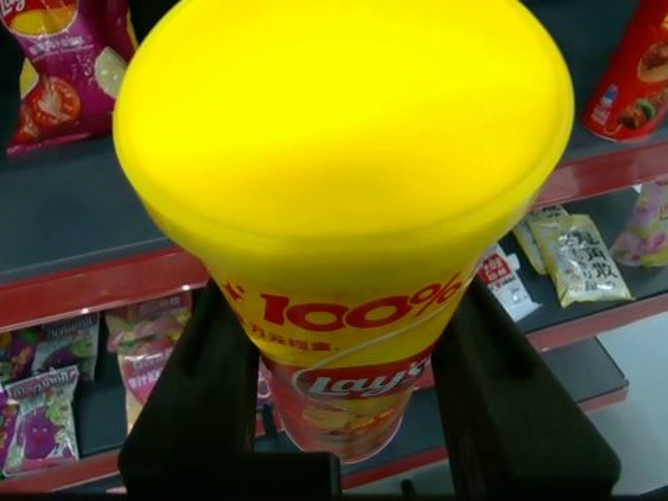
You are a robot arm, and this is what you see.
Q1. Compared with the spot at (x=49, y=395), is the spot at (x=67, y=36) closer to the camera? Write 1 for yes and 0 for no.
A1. 1

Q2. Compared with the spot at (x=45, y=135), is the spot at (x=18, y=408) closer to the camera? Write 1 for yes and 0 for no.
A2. 0

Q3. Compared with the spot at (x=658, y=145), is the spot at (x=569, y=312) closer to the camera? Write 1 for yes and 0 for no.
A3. 0

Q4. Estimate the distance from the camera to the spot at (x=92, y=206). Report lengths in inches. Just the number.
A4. 15.6

